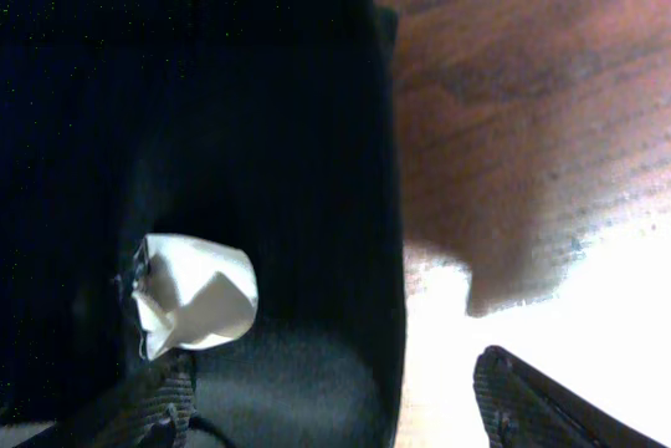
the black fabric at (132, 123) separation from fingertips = 8.3 centimetres
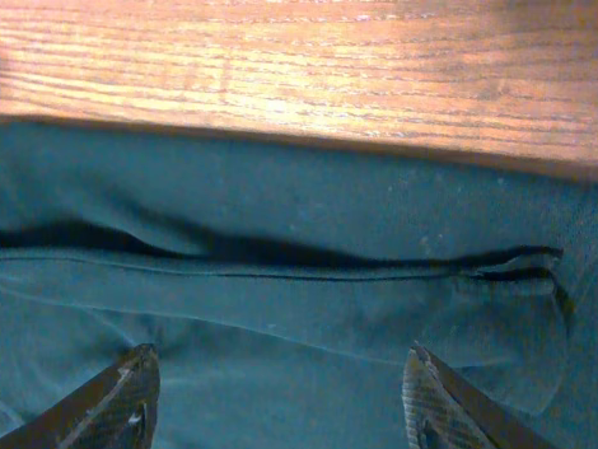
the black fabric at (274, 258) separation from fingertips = 15.3 centimetres
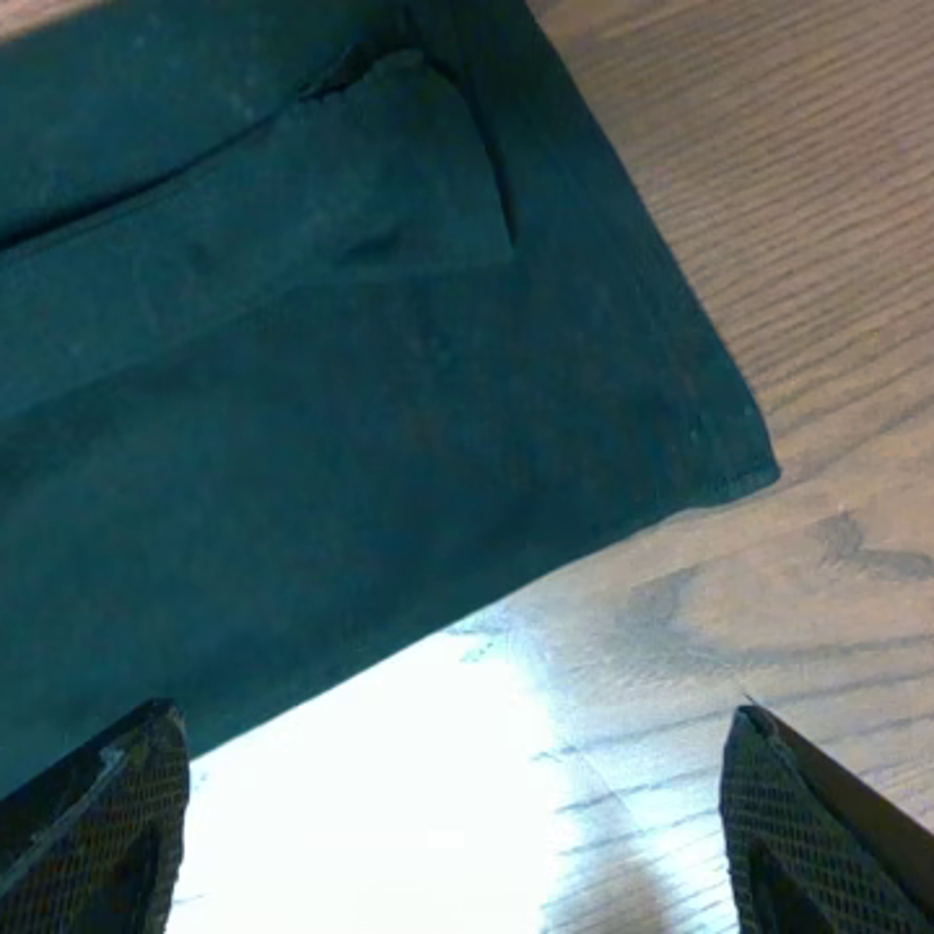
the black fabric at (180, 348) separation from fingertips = 22.9 centimetres
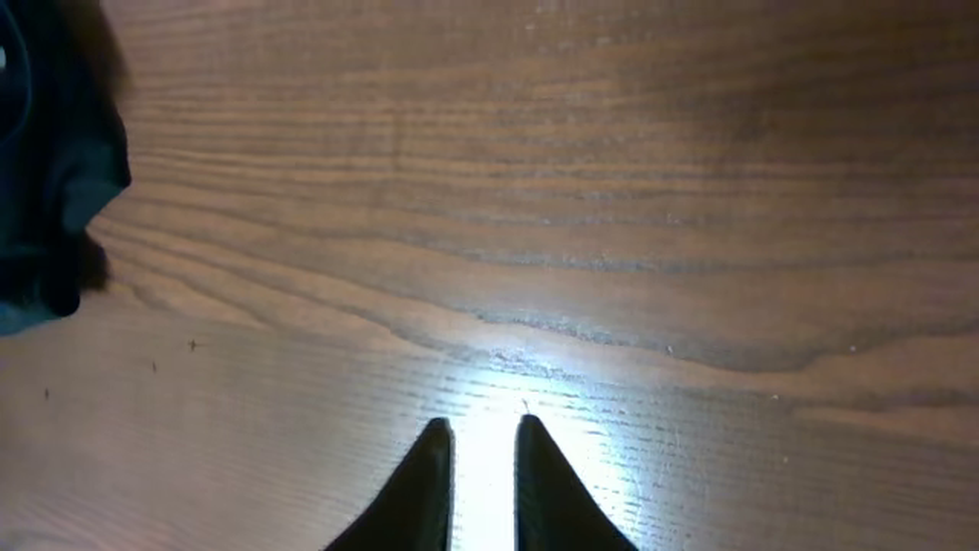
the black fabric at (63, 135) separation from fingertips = 32.8 centimetres
